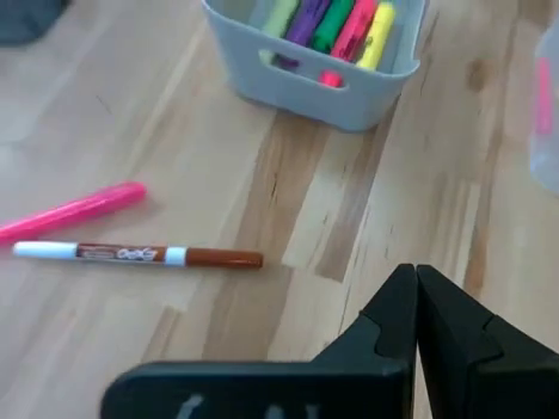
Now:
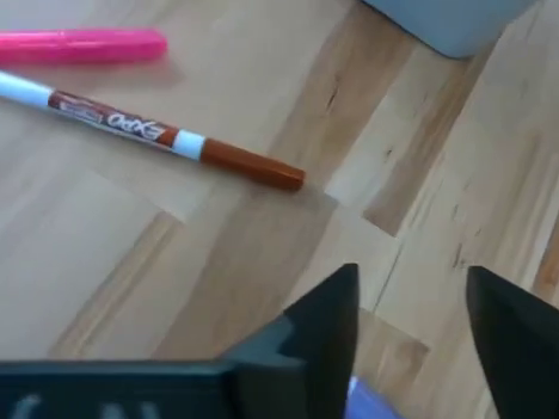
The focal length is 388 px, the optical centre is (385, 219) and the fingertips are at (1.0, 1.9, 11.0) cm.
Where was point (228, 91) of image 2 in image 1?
[195, 208]
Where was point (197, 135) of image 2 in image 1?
[181, 248]
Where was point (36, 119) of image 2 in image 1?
[68, 269]
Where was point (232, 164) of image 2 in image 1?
[210, 261]
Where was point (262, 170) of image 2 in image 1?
[232, 260]
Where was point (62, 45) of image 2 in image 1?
[78, 211]
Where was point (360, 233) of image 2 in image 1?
[315, 287]
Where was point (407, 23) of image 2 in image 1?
[320, 115]
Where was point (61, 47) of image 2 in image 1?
[77, 212]
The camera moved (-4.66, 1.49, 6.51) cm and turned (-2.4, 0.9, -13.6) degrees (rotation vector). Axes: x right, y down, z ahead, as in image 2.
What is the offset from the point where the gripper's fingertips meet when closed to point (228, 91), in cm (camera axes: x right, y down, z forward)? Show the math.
Same point in image 1: (195, 208)
Lens distortion: small
Without the rotation = (195, 208) rotated by (2.4, -0.9, 13.6) degrees = (197, 146)
Shift in y = 146 - 91 = 55 px
Pixels from centre = 146 - 219 = -73 px
Depth = (focal length * move down - pixels from centre * move ahead) / shift = (388 * 1.49 - (-73) * 6.51) / 55 = (578.12 - (-475.23)) / 55 = 1053.35 / 55 = 19.2 cm
Right of the camera = (x - centre x) * depth / focal length = (228 - 385) * 19.2 / 388 = -7.8 cm
Down from the camera = (y - centre y) * depth / focal length = (91 - 219) * 19.2 / 388 = -6.3 cm
Offset = (right, down, depth) - fingertips = (-7.8, -6.3, 19.2) - (1.0, 1.9, 11.0) = (-8.8, -8.2, 8.2) cm
Between the fingers? no
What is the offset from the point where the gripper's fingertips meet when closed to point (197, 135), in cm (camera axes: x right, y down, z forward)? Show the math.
Same point in image 1: (181, 248)
Lens distortion: small
Without the rotation = (181, 248) rotated by (2.4, -0.9, 13.6) degrees = (174, 182)
Shift in y = 182 - 135 = 47 px
Pixels from centre = 182 - 219 = -37 px
Depth = (focal length * move down - pixels from centre * move ahead) / shift = (388 * 1.49 - (-37) * 6.51) / 47 = (578.12 - (-240.87)) / 47 = 818.99 / 47 = 17.4 cm
Right of the camera = (x - centre x) * depth / focal length = (197 - 385) * 17.4 / 388 = -8.4 cm
Down from the camera = (y - centre y) * depth / focal length = (135 - 219) * 17.4 / 388 = -3.8 cm
Offset = (right, down, depth) - fingertips = (-8.4, -3.8, 17.4) - (1.0, 1.9, 11.0) = (-9.4, -5.7, 6.4) cm
Between the fingers? no
